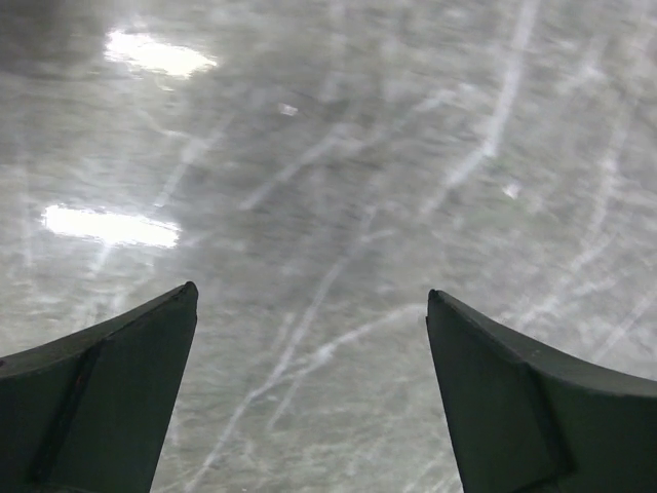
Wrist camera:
i need the depth for the surface at 215,148
Use mm. -> 240 mm
Does the surface at 562,300 lie beyond 460 mm of the camera? -> nope
Does the surface at 93,98 appear deeper in the image than the surface at 125,335? -> yep
How far away does the surface at 227,44 sit from the point where this was shot (mm)? -> 222 mm
Given 500 mm, is the surface at 136,196 nearer the camera than that? -> yep
From the camera, how far is the surface at 258,184 (mm)? -> 254 mm
